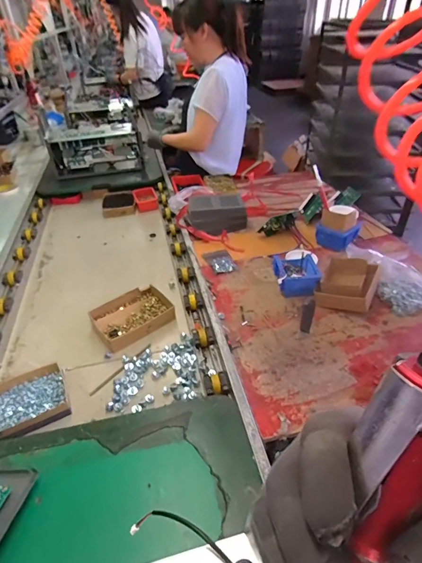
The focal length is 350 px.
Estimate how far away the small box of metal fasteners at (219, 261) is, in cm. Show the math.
Edges: (202, 256), (236, 268)
Real size ≈ 11.9 cm
Size in pixels = √((236 - 202)² + (268 - 256)²) = 36 px
Depth = focal length × real size / size in pixels = 350 × 11.9 / 36 = 115.7 cm
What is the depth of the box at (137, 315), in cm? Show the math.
Edges: (98, 336), (166, 297)
Real size ≈ 23.0 cm
Size in pixels = √((166 - 98)² + (336 - 297)²) = 78 px
Depth = focal length × real size / size in pixels = 350 × 23.0 / 78 = 103.2 cm
